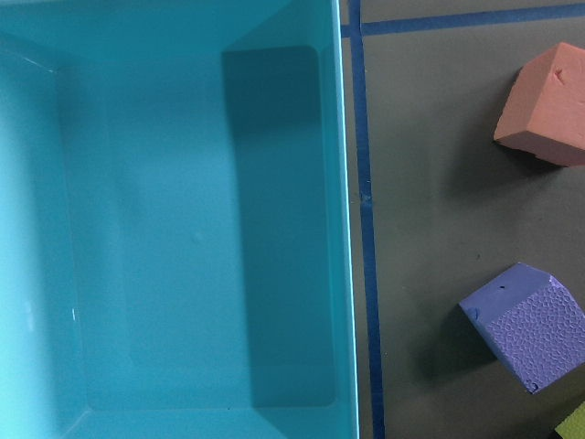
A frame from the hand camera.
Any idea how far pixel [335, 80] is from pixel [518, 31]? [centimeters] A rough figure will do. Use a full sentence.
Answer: Measured in 3D, the distance from pixel [335, 80] to pixel [518, 31] is 19 centimeters.
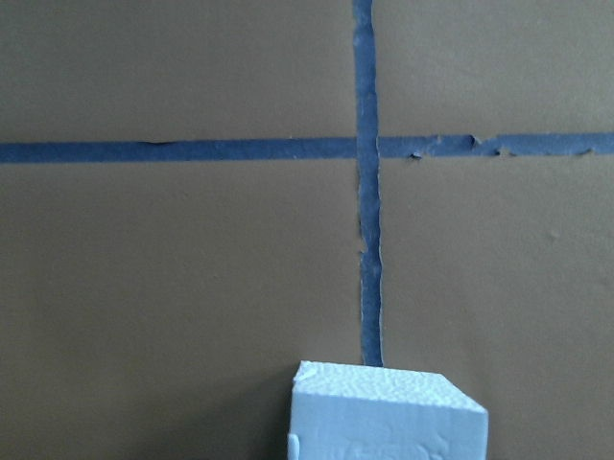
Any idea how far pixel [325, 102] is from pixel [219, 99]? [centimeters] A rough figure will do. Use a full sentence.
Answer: Measured in 3D, the distance from pixel [325, 102] to pixel [219, 99] is 5 centimeters.
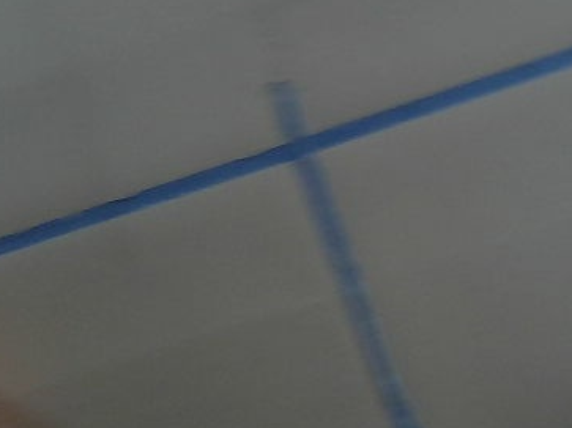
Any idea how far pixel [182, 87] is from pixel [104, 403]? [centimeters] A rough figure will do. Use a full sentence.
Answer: Measured in 3D, the distance from pixel [182, 87] to pixel [104, 403] is 17 centimeters.
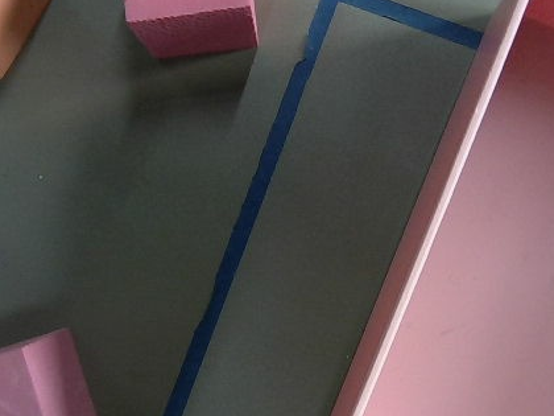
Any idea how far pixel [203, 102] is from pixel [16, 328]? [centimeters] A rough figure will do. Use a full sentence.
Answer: Measured in 3D, the distance from pixel [203, 102] to pixel [16, 328] is 17 centimeters.
